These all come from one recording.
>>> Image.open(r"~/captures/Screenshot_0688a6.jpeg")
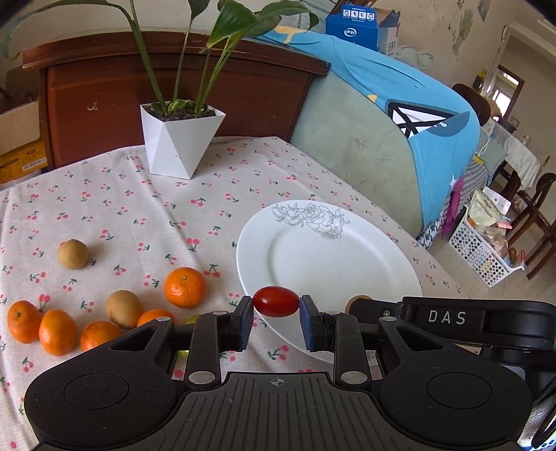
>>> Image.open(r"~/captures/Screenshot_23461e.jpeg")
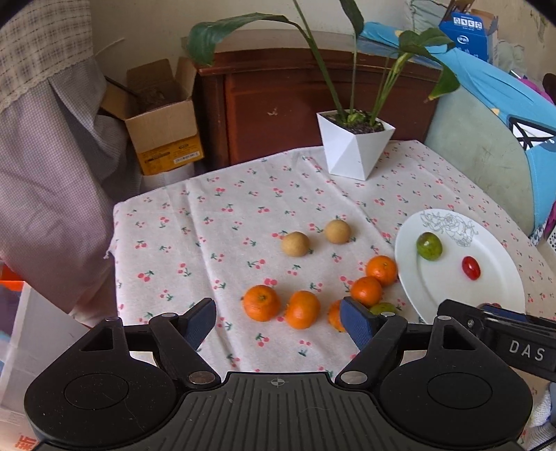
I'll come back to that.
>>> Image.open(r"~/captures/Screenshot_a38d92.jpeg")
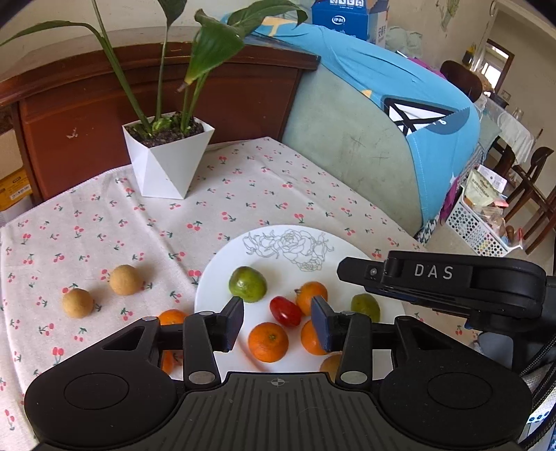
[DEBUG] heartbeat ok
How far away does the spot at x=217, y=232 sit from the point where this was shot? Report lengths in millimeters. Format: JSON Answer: {"result_mm": 276}
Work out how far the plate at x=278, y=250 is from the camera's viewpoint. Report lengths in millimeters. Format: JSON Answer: {"result_mm": 265}
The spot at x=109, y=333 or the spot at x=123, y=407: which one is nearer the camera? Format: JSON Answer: {"result": "spot at x=123, y=407"}
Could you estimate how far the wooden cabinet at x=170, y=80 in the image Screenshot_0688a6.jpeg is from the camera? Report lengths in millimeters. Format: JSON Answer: {"result_mm": 273}
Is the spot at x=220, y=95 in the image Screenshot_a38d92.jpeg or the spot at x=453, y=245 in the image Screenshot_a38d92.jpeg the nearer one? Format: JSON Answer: {"result": "spot at x=220, y=95 in the image Screenshot_a38d92.jpeg"}
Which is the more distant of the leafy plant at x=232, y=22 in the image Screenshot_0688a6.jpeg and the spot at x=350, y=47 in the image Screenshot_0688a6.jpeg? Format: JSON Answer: {"result": "spot at x=350, y=47 in the image Screenshot_0688a6.jpeg"}
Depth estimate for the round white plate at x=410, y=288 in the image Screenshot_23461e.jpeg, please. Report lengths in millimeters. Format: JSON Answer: {"result_mm": 229}
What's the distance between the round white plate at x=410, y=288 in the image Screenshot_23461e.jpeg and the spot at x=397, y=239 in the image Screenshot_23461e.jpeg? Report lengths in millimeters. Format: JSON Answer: {"result_mm": 63}
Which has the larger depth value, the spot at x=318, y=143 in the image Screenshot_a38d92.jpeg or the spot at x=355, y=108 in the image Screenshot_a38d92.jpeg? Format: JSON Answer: {"result": "spot at x=318, y=143 in the image Screenshot_a38d92.jpeg"}
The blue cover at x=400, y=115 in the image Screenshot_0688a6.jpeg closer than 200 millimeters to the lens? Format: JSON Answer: {"result": false}
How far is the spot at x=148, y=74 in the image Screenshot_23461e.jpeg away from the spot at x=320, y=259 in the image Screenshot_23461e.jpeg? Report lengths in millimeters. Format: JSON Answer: {"result_mm": 630}
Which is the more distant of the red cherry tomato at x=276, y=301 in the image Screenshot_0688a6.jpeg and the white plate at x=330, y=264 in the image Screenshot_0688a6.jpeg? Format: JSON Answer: {"result": "white plate"}
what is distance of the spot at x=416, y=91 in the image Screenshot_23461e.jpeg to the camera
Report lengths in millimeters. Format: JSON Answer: {"result_mm": 380}
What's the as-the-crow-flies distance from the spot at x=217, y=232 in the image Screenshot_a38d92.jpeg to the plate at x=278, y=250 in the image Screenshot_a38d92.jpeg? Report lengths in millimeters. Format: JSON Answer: {"result_mm": 69}
